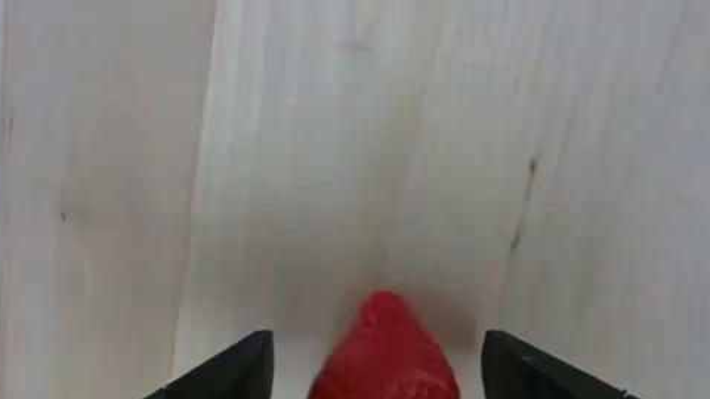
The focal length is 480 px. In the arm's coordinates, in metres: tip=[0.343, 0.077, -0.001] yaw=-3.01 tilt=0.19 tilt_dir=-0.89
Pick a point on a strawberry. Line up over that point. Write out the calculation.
Strawberry: at (386, 380)
Spot straight below the gripper: (381, 354)
Offset right in the image ~ 0.001 m
Offset up in the image ~ 0.001 m
Image right, in the arm's axes = (cos(yaw), sin(yaw)) = (cos(-3.01), sin(-3.01)) = (-0.991, -0.131)
Image up, in the arm's axes = (-sin(yaw), cos(yaw)) = (0.131, -0.991)
Move = offset right * image right + offset up * image up = 0.001 * (-0.991, -0.131) + 0.001 * (0.131, -0.991) = (-0.001, -0.001) m
New position = tip + move = (0.343, 0.077) + (-0.001, -0.001) = (0.342, 0.076) m
Distance to move = sqrt((-0.001)**2 + (-0.001)**2) = 0.001 m
Lined up before moving (within 0.02 m)? 0.001 < 0.02, so yes
